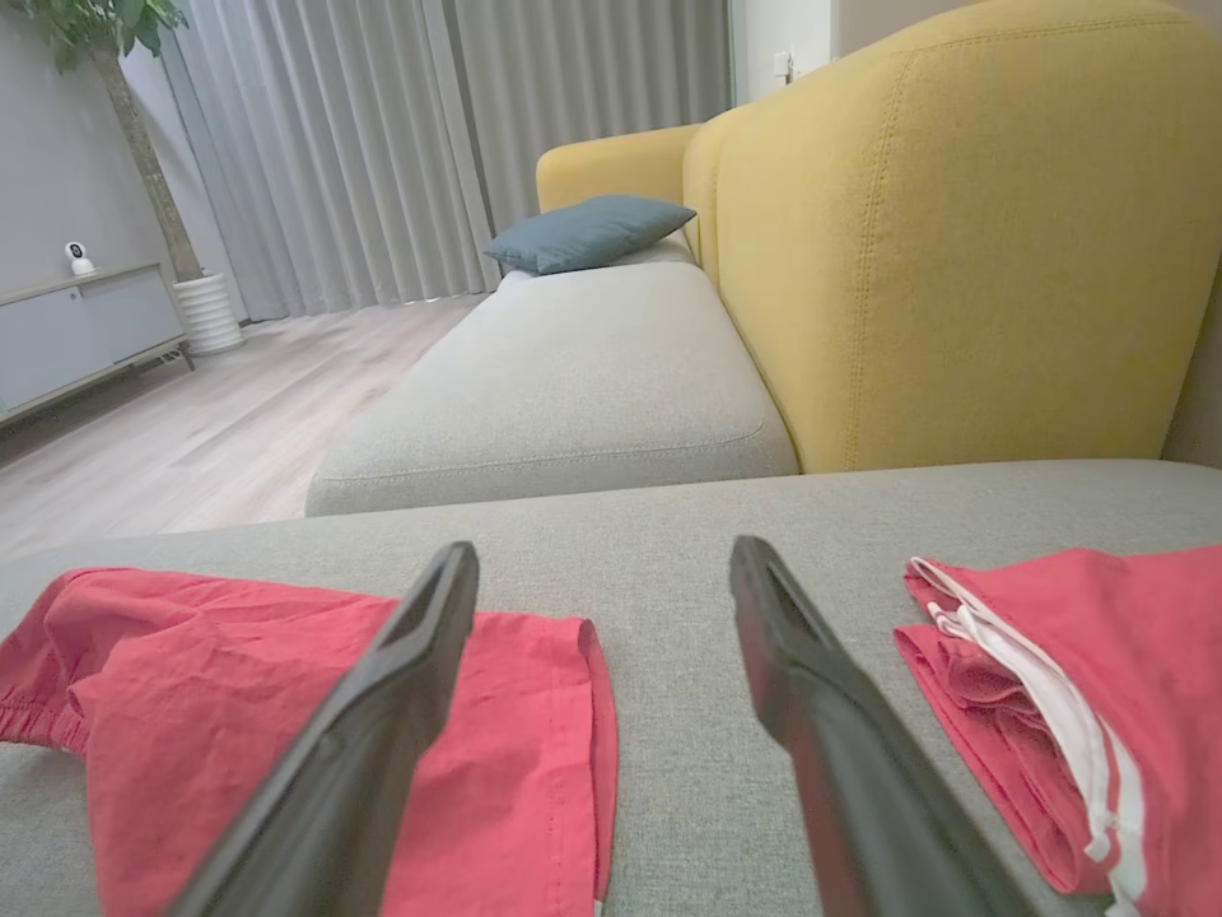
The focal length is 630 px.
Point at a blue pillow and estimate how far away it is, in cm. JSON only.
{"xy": [579, 237], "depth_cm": 166.1}
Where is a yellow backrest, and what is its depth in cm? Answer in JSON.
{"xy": [976, 186], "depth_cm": 46.4}
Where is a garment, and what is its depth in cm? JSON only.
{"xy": [162, 673], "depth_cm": 22.3}
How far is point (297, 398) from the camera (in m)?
2.271
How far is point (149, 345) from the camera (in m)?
2.732
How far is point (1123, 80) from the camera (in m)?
0.426
